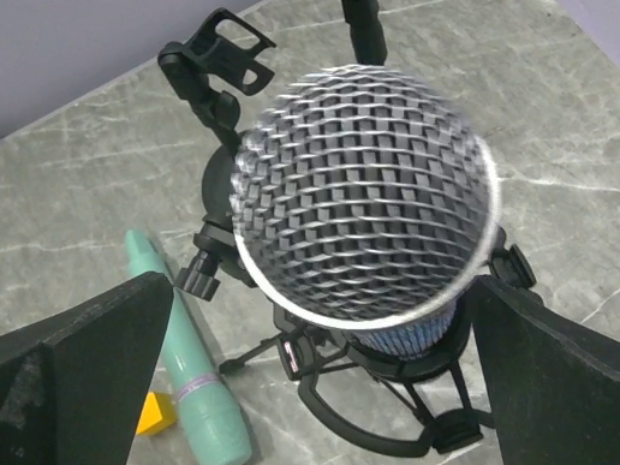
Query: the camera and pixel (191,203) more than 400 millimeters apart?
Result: yes
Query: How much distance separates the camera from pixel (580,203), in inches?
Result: 16.6 inches
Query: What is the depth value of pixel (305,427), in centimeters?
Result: 42.0 centimeters
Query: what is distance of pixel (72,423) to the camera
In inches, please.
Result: 3.9 inches
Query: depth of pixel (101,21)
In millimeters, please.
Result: 587 millimeters
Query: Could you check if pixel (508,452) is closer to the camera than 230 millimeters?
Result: yes
